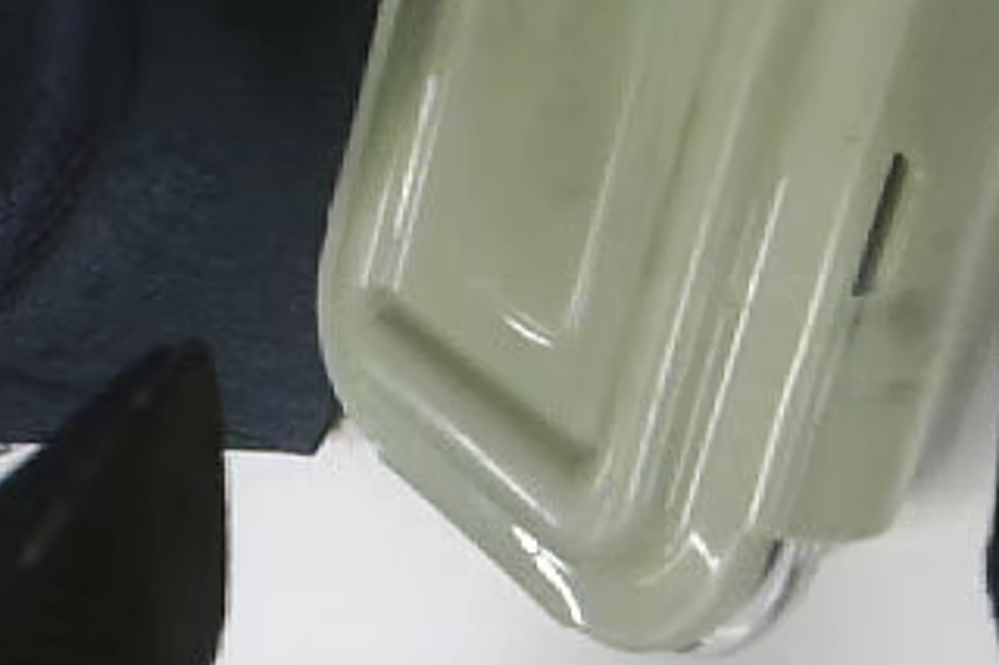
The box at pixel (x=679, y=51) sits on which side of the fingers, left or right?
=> right
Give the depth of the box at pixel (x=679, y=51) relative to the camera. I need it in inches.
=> 7.6in
